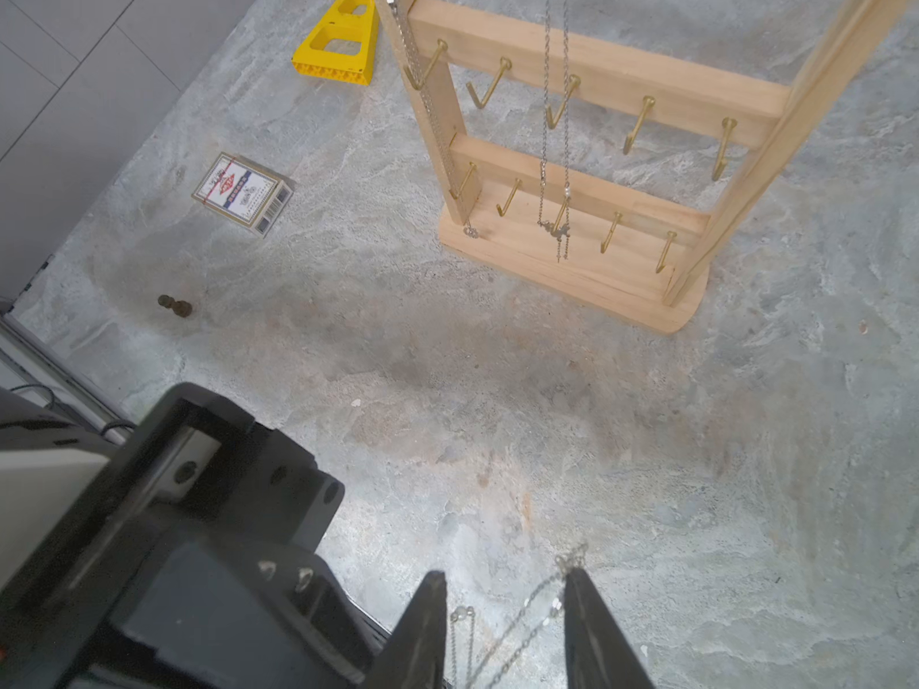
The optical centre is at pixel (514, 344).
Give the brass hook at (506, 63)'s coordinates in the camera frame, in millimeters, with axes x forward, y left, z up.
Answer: (210, -2, 153)
